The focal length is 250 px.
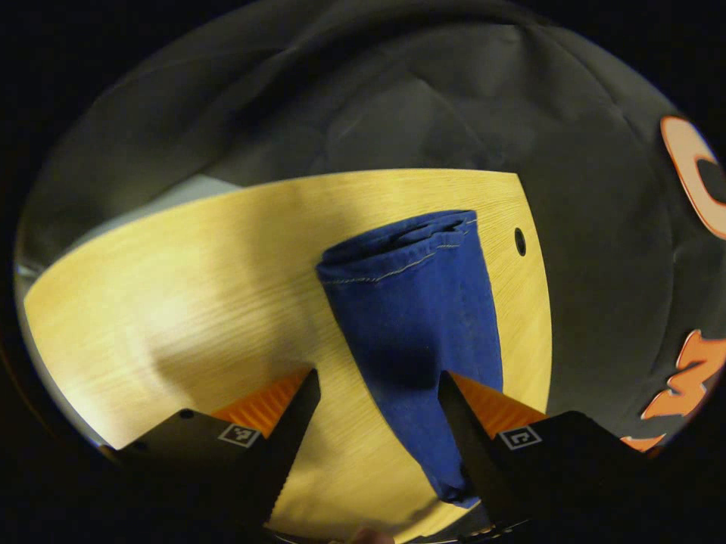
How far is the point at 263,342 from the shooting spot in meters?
0.126

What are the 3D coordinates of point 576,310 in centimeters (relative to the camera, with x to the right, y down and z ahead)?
(51.7, 10.5, 41.3)

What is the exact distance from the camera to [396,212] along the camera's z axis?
20.1 centimetres

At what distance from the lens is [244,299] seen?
4.90 inches

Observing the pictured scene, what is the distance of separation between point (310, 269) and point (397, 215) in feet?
0.315

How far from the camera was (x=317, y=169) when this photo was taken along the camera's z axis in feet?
1.817

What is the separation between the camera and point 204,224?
0.381 feet

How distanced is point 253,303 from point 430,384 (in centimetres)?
14.9

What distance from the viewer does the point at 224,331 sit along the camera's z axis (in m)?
0.115

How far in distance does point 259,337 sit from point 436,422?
0.554 feet

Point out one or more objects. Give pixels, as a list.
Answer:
- jeans (418, 332)
- bench (183, 286)

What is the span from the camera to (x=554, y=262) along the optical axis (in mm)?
429

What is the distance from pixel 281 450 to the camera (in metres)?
0.072

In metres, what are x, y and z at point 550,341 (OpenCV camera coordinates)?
(0.493, 0.209, 0.474)

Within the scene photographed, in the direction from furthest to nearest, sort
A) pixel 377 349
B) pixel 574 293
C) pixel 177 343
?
pixel 574 293 > pixel 377 349 > pixel 177 343

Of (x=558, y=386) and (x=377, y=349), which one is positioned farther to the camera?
(x=558, y=386)

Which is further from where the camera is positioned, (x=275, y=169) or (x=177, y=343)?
(x=275, y=169)

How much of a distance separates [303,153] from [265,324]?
1.673 ft
